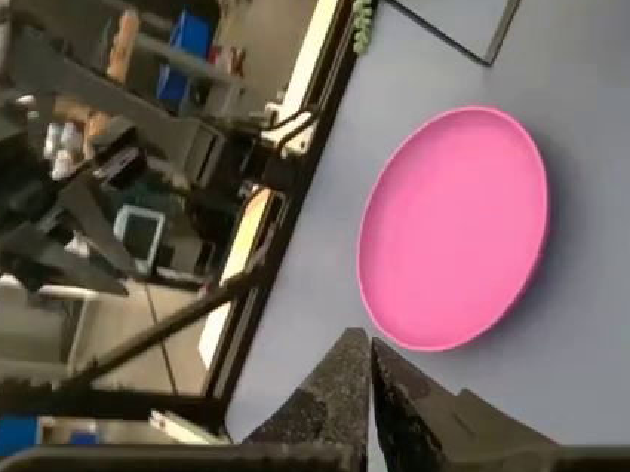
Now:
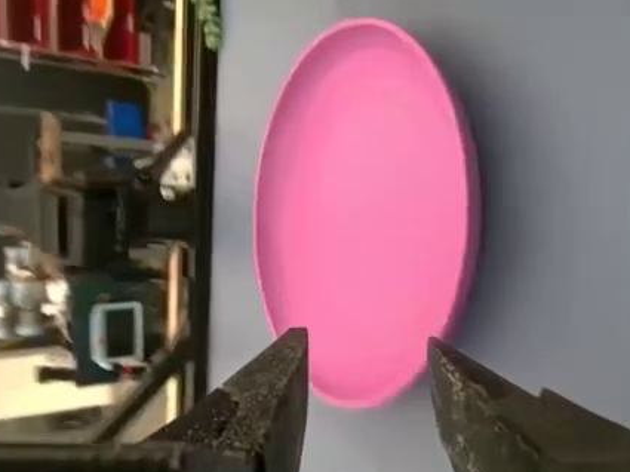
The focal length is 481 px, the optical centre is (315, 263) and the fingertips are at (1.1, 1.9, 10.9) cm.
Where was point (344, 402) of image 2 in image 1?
[408, 346]
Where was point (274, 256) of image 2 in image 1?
[375, 236]
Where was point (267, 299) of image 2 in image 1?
[361, 266]
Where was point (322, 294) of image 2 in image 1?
[408, 273]
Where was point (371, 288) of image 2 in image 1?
[450, 280]
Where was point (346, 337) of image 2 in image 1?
[420, 304]
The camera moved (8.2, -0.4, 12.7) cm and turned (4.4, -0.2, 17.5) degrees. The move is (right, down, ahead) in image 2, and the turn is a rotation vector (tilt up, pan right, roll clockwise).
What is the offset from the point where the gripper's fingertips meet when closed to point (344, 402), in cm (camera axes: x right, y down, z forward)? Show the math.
Same point in image 1: (408, 346)
Lens distortion: small
With the camera's turn undone = (408, 346) rotated by (-4.4, 0.2, -17.5) degrees = (438, 351)
Shift in x = 438 − 344 = 94 px
Pixels from centre = 438 − 315 = 123 px
Depth = (focal length × move right − pixels from centre × move ahead) ÷ shift = (481 × 8.2 − 123 × 12.7) ÷ 94 = (3944.2 − 1562.1) ÷ 94 = 2382.1 ÷ 94 = 25.3 cm
Right of the camera = (x − centre x) × depth ÷ focal length = (344 − 315) × 25.3 ÷ 481 = 1.5 cm
Down from the camera = (y − centre y) × depth ÷ focal length = (402 − 263) × 25.3 ÷ 481 = 7.3 cm
From the fingertips = (right, down, depth) − fingertips = (1.5, 7.3, 25.3) − (1.1, 1.9, 10.9) = (0.4, 5.4, 14.4) cm
Is that point where the fingertips would close? no
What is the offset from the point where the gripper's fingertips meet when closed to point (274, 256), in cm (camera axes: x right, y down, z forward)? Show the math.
Same point in image 1: (375, 236)
Lens distortion: small
With the camera's turn undone = (375, 236) rotated by (-4.4, 0.2, -17.5) degrees = (371, 255)
Shift in x = 371 − 274 = 97 px
Pixels from centre = 371 − 315 = 56 px
Depth = (focal length × move right − pixels from centre × move ahead) ÷ shift = (481 × 8.2 − 56 × 12.7) ÷ 97 = (3944.2 − 711.2) ÷ 97 = 3233 ÷ 97 = 33.3 cm
Right of the camera = (x − centre x) × depth ÷ focal length = (274 − 315) × 33.3 ÷ 481 = -2.8 cm
Down from the camera = (y − centre y) × depth ÷ focal length = (256 − 263) × 33.3 ÷ 481 = -0.5 cm
From the fingertips = (right, down, depth) − fingertips = (-2.8, -0.5, 33.3) − (1.1, 1.9, 10.9) = (-3.9, -2.4, 22.4) cm
Is that point where the fingertips would close? no
